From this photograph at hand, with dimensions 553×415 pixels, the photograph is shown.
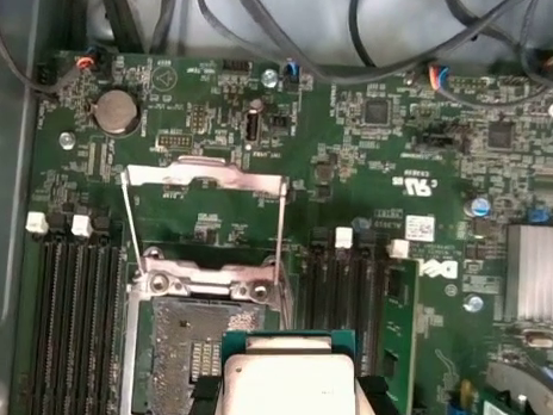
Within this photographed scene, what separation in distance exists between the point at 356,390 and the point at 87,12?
0.733 feet

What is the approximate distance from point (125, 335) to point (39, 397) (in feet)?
0.161

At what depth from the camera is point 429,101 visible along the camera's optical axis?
0.225 m

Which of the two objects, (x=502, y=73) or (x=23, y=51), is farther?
(x=502, y=73)

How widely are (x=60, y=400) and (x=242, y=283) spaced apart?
10.1cm

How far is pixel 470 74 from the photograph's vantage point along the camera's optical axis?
0.226m

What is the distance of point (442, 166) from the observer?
0.223 meters

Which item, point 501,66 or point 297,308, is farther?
point 501,66

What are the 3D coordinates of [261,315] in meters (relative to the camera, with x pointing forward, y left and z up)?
(0.214, 0.007, -0.049)

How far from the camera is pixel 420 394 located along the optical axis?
0.711ft

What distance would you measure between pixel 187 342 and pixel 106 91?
4.90 inches

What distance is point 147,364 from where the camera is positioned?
0.707 feet

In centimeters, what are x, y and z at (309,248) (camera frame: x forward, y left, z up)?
(21.8, -1.5, -1.9)

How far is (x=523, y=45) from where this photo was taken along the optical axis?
0.220 meters

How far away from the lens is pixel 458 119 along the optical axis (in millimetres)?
225

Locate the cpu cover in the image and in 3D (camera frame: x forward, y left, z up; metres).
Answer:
[203,173], at (0.221, 0.034, 0.016)

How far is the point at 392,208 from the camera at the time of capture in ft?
0.728
